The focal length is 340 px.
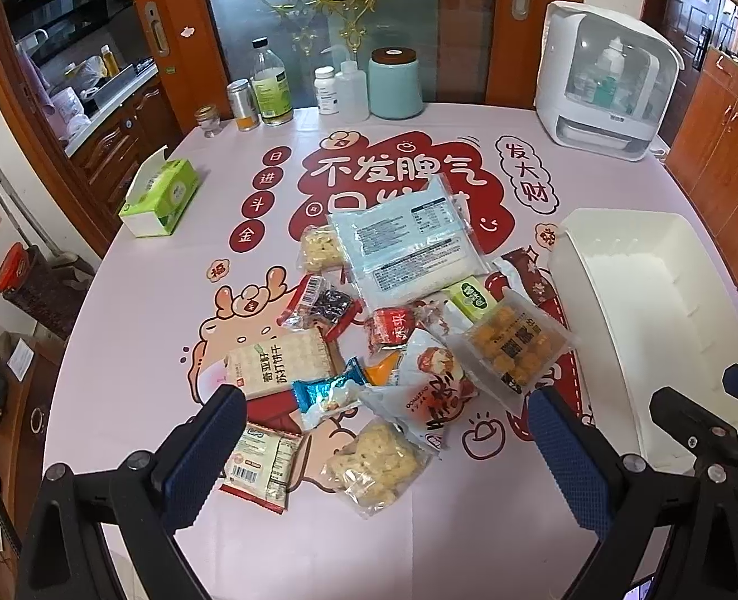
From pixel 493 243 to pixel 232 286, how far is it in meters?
0.350

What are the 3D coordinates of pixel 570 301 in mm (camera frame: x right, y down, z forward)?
(228, 2, 341)

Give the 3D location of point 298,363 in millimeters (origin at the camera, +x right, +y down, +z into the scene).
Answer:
(-74, 66, 348)

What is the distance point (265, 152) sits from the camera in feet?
1.943

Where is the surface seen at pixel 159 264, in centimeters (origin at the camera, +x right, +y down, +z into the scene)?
(-32.6, -5.3, 46.1)

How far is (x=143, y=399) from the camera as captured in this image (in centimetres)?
34.7

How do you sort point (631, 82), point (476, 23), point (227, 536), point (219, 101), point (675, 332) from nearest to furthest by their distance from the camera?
point (227, 536), point (675, 332), point (631, 82), point (476, 23), point (219, 101)

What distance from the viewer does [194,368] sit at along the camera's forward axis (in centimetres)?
36.6

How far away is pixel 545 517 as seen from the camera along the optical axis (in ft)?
0.820

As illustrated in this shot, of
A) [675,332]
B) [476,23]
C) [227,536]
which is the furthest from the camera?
[476,23]

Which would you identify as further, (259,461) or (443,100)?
(443,100)

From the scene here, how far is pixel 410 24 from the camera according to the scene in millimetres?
543

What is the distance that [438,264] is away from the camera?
37.2cm

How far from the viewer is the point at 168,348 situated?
0.383 m

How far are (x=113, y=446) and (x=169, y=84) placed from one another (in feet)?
2.639

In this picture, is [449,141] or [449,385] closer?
[449,385]

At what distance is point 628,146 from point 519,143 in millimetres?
254

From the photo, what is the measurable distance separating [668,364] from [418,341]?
337 millimetres

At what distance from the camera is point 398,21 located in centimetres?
53.6

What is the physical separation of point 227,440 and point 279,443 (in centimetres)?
23.1

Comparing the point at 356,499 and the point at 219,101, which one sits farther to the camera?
the point at 219,101

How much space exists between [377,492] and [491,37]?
80.7 centimetres

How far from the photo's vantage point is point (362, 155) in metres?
0.556
